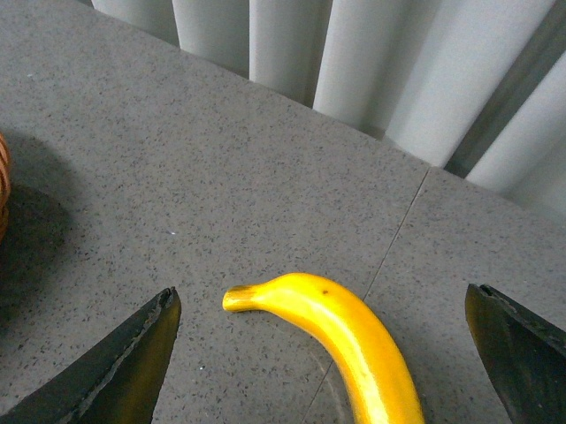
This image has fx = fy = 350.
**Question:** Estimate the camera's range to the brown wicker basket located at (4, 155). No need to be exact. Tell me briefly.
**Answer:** Roughly 0.23m from the viewpoint.

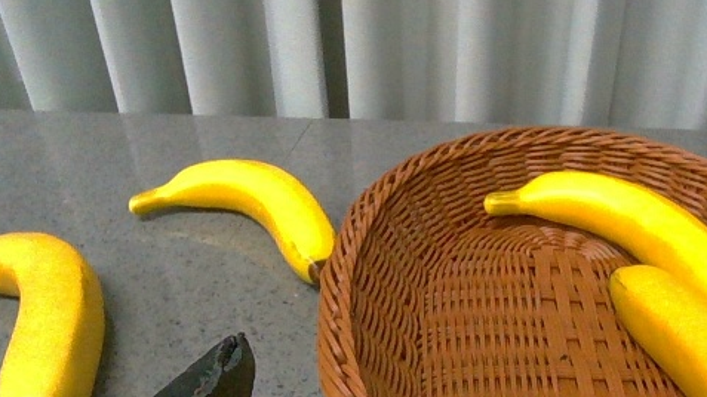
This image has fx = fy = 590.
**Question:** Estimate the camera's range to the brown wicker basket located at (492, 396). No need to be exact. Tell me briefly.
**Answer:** Roughly 0.29m from the viewpoint.

